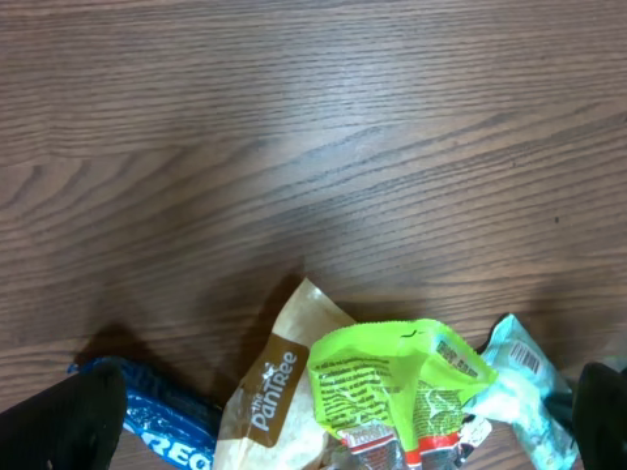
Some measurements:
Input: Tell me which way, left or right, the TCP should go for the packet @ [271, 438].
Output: Left.
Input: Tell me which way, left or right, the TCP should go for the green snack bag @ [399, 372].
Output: Right.
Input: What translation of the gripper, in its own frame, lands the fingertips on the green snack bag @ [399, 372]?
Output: In the tool frame, the offset from the fingertips to the green snack bag @ [399, 372] is 1.3 in to the right, 4.4 in down and 4.8 in forward.
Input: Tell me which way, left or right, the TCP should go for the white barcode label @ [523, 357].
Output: Right.
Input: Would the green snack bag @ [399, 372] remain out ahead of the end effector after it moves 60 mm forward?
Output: Yes
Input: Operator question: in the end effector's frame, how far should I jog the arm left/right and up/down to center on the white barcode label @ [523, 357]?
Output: The gripper should go 5.5 in to the right and 6.2 in down.
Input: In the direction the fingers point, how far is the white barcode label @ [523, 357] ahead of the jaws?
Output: 7.2 in in the pointing direction.
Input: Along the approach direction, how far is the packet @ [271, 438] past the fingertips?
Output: Roughly 4.7 in.
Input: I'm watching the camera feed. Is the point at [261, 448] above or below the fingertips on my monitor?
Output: In the picture, the point at [261, 448] is below the fingertips.
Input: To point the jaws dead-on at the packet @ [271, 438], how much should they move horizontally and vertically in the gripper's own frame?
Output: The sideways and vertical offset from the gripper's axis to the packet @ [271, 438] is 1.9 in to the left and 6.7 in down.
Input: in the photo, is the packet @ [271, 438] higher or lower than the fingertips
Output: In the photo, the packet @ [271, 438] appears lower than the fingertips.
